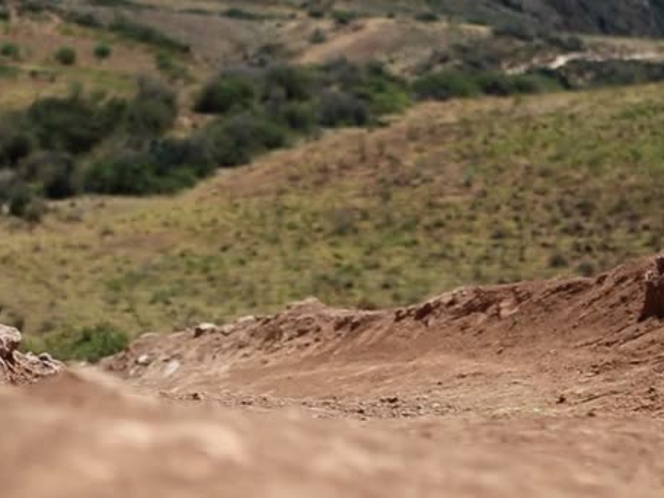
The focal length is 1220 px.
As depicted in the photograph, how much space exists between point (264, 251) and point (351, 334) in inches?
563

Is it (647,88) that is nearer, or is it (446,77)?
(647,88)

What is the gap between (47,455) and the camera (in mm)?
3103

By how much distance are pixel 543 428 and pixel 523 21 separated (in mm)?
72412

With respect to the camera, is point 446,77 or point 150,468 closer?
point 150,468

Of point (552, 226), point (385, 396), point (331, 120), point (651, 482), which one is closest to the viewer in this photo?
point (651, 482)

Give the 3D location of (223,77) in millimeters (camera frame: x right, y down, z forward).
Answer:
(-4341, -6847, 48559)

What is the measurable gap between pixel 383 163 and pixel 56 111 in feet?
40.5

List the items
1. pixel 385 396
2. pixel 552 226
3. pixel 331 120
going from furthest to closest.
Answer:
pixel 331 120
pixel 552 226
pixel 385 396

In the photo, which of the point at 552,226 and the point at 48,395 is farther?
the point at 552,226

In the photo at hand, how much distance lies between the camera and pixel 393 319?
1249 cm

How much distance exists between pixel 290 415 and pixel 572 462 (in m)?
1.53

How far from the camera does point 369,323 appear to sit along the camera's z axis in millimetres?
12600

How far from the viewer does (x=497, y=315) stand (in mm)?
11616

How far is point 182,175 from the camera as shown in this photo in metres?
35.8

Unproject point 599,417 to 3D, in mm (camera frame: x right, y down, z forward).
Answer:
(1511, 952, 6921)

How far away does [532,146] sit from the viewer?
3548 centimetres

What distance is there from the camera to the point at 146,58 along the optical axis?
2175 inches

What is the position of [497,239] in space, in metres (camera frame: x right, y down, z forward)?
(3.59, -0.21, 26.49)

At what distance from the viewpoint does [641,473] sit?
5.39 meters

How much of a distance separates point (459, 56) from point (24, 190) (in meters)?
32.4

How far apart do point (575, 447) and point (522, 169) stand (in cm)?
2779

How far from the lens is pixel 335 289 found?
22760 mm
